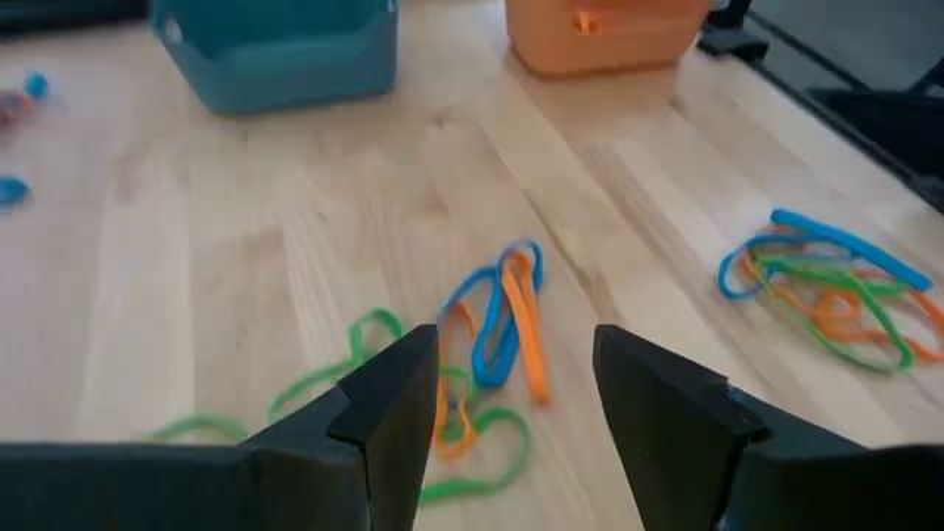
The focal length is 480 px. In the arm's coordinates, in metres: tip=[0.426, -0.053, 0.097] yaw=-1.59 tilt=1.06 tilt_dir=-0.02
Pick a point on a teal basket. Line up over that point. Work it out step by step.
Teal basket: pixel (247, 68)
Where the gripper would land: (500, 488)
Offset right in the picture: about -0.158 m
Offset up in the picture: about 0.236 m
Picture right, in the arm's axes = (cos(yaw), sin(yaw)) = (cos(-1.59), sin(-1.59)) = (-0.019, -1.000)
Picture up, in the arm's axes = (-sin(yaw), cos(yaw)) = (1.000, -0.019)
Move = offset right * picture right + offset up * picture up = -0.158 * (-0.019, -1.000) + 0.236 * (1.000, -0.019) = (0.239, 0.154) m
New position = tip + move = (0.426, -0.053) + (0.239, 0.154) = (0.665, 0.101) m
Length of the move = sqrt(0.239^2 + 0.154^2) = 0.284 m
Already lined up (within 0.02 m)? 0.284 >= 0.02, so no
